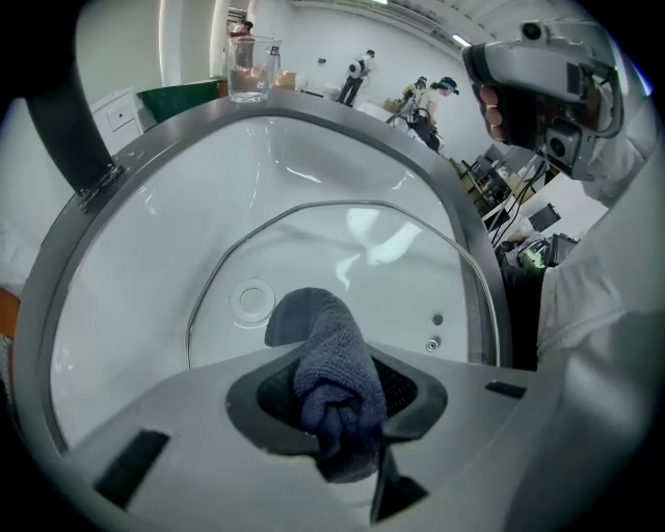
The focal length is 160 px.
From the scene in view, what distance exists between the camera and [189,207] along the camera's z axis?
0.407 feet

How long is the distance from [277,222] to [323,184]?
3.71 inches

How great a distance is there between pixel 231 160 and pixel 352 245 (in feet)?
0.67

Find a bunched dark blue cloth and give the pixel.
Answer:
(330,357)

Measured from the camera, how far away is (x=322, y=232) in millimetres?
238

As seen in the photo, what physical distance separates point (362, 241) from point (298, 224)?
0.10m

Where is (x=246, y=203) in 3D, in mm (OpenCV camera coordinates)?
(-121, -89, 200)

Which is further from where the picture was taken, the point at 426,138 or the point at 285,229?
the point at 426,138

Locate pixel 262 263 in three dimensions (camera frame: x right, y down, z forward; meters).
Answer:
(-0.097, -0.002, 0.209)

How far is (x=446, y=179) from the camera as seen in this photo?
21.2 cm

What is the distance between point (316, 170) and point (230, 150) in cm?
12.6

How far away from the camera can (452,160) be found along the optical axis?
3.15 m

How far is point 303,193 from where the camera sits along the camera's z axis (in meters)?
0.23

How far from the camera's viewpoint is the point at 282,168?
0.22 meters

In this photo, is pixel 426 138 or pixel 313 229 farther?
pixel 426 138

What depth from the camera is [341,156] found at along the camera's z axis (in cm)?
20.4

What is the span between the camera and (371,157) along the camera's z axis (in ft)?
0.66

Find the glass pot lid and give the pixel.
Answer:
(342, 260)
